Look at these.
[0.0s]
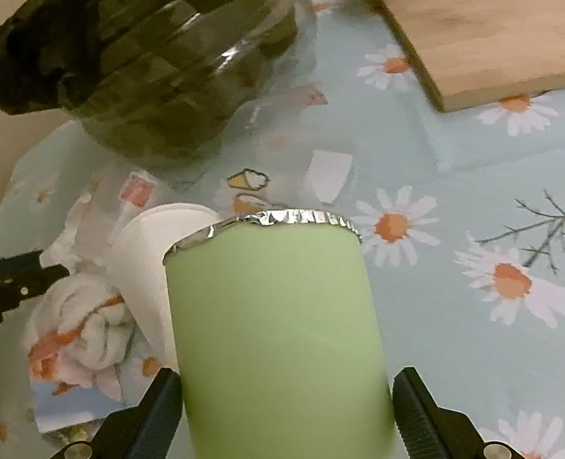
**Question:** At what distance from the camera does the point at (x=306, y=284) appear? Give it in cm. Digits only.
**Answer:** 10.1

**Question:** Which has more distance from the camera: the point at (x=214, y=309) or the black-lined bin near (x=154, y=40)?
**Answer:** black-lined bin near (x=154, y=40)

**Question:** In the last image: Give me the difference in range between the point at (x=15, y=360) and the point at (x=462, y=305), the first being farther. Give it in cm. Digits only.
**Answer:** 12.9

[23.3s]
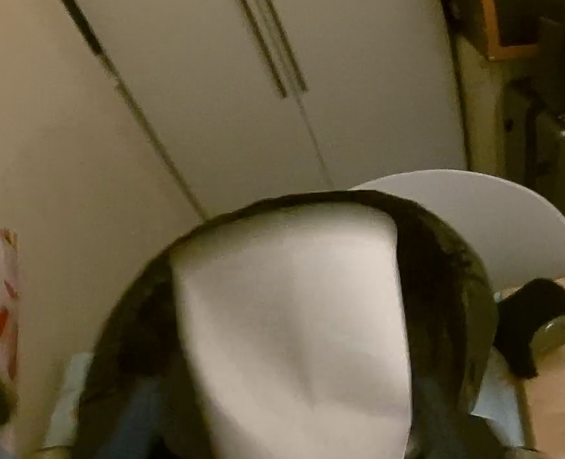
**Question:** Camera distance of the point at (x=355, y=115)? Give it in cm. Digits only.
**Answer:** 121.5

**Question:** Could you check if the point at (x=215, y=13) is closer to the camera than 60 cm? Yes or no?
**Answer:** no

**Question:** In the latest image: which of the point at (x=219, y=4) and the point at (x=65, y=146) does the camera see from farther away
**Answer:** point at (x=219, y=4)

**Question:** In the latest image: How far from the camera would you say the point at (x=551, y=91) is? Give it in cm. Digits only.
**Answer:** 67.8

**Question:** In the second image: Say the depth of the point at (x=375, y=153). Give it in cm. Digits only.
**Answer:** 130.6

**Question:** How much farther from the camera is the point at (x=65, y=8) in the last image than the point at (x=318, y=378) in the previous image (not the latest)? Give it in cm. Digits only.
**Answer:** 80.9

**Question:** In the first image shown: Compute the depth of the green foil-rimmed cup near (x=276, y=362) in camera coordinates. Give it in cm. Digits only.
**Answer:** 9.0

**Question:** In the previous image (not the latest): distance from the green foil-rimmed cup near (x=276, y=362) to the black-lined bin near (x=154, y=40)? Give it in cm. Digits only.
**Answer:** 20.4

